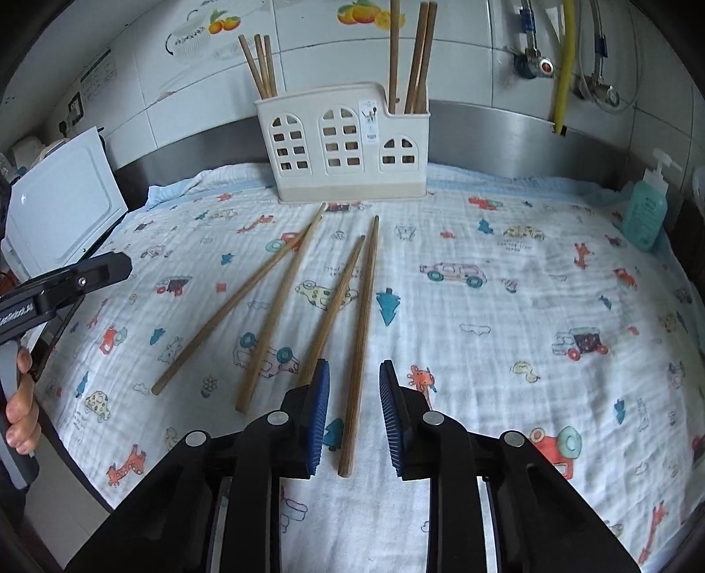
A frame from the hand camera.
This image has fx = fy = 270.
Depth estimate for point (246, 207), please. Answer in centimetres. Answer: 33.8 centimetres
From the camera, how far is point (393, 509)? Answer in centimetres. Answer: 10.3 centimetres
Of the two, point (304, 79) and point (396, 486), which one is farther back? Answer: Point (304, 79)
